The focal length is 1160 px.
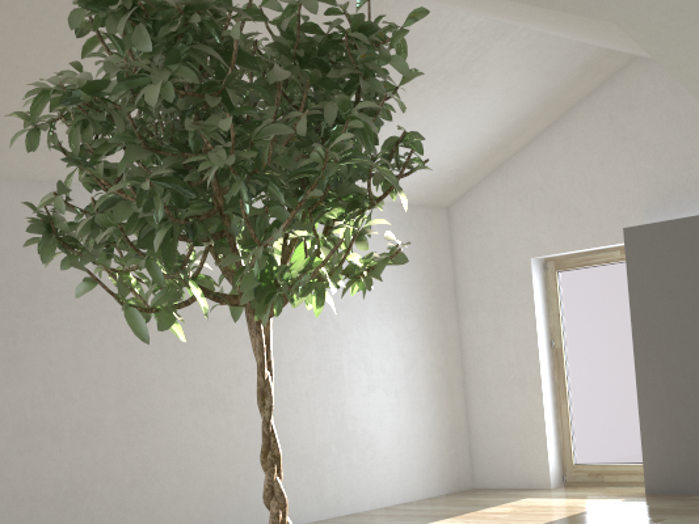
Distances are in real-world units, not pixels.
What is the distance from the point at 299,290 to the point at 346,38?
0.49 meters

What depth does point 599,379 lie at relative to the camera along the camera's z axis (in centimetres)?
1039

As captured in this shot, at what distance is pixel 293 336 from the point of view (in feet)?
33.1

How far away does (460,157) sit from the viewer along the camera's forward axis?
34.8ft

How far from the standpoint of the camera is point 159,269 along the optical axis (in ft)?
7.09

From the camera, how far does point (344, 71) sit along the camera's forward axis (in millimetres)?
2224

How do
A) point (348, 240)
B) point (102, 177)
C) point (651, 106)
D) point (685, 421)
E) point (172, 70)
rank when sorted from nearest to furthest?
point (172, 70), point (102, 177), point (348, 240), point (685, 421), point (651, 106)

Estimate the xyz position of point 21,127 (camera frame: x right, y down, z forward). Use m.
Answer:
(-2.07, -0.83, 8.16)

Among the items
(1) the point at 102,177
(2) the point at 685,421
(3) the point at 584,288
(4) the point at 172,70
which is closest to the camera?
(4) the point at 172,70

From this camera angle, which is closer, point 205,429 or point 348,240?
point 348,240

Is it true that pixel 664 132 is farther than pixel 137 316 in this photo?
Yes

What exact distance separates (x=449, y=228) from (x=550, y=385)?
1.89m

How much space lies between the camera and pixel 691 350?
357 inches

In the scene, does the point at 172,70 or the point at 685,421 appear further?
the point at 685,421

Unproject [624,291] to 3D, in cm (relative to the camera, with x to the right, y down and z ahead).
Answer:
(243, 24, 1019)

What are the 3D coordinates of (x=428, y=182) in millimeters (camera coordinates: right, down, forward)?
(725, -722, 10874)

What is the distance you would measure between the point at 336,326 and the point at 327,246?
8254 millimetres

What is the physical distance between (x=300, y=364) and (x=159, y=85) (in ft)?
27.0

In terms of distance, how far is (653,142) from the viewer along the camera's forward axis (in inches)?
383

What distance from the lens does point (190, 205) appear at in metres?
2.09

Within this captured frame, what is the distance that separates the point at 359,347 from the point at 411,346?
0.63m

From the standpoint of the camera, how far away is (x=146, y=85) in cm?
197

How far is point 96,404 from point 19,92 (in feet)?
7.53
